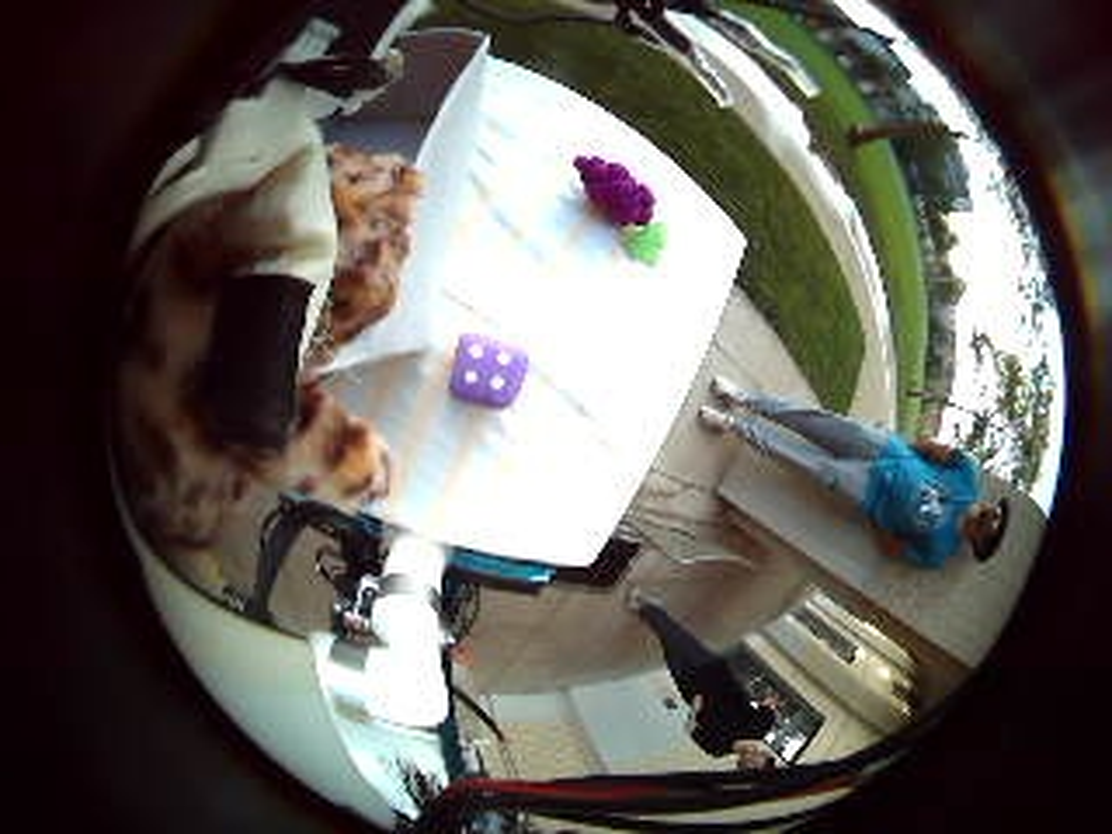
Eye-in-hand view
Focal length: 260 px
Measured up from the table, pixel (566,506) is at zero centimetres.
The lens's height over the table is thirty-four centimetres.
